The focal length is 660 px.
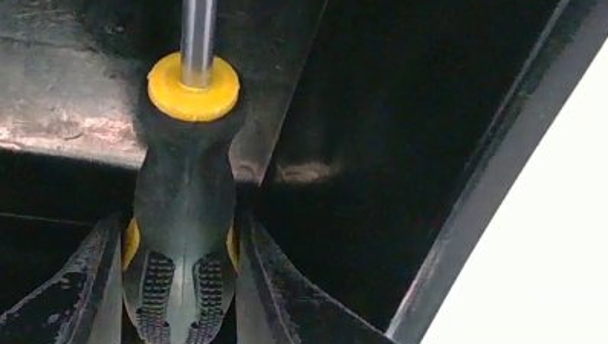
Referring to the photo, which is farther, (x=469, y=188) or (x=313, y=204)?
(x=313, y=204)

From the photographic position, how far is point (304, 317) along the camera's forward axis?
0.303 feet

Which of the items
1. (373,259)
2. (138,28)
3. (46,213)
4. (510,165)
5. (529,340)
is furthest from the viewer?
(529,340)

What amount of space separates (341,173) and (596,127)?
0.337ft

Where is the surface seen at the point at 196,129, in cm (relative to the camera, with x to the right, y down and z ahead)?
(-1.9, -0.8, 11.5)

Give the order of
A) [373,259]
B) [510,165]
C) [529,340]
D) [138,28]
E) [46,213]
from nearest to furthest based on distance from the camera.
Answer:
[510,165] → [373,259] → [138,28] → [46,213] → [529,340]

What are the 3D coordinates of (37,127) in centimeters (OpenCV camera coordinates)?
(-7.0, -1.2, 16.5)

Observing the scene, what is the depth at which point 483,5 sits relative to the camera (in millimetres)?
107

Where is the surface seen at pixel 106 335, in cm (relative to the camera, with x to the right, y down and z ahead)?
(-2.9, 2.4, 9.5)

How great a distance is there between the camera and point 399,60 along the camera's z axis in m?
0.129

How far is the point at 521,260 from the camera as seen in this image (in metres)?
0.242

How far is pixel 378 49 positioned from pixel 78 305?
0.079 meters

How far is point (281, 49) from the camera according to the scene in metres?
0.169

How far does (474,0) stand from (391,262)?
1.82 inches

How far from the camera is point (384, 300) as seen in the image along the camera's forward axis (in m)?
0.123

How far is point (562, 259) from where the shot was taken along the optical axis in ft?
0.804

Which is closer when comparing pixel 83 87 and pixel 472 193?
pixel 472 193

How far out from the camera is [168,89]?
0.114 metres

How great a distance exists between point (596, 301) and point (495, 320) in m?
0.038

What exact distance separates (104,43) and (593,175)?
0.157 meters

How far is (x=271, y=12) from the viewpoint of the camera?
0.163 metres

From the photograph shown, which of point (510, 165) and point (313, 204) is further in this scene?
point (313, 204)

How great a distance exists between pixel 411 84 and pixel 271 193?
2.83 inches
